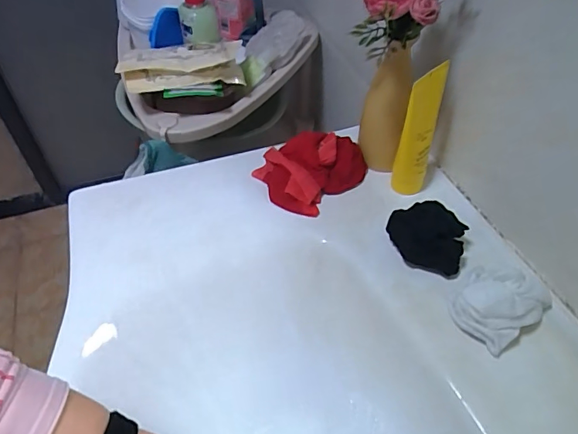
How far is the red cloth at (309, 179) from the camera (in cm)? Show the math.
Endpoints: (270, 201), (351, 139)
Actual size ≈ 12.4 cm
Size in pixels = sqrt((351 - 270)^2 + (201 - 139)^2) = 102 px
Focal length ≈ 460 px
Depth = focal length * actual size / size in pixels = 460 * 12.4 / 102 = 55.9 cm
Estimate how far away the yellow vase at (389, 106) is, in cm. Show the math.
Endpoints: (399, 43), (371, 169)
Actual size ≈ 14.7 cm
Size in pixels = sqrt((399 - 371)^2 + (169 - 43)^2) = 129 px
Depth = focal length * actual size / size in pixels = 460 * 14.7 / 129 = 52.4 cm
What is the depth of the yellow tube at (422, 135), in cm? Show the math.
Endpoints: (435, 67), (406, 195)
Actual size ≈ 14.4 cm
Size in pixels = sqrt((435 - 406)^2 + (195 - 67)^2) = 131 px
Depth = focal length * actual size / size in pixels = 460 * 14.4 / 131 = 50.6 cm
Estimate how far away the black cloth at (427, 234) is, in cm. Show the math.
Endpoints: (385, 228), (469, 228)
Actual size ≈ 8.7 cm
Size in pixels = 469 - 385 = 84 px
Depth = focal length * actual size / size in pixels = 460 * 8.7 / 84 = 47.6 cm
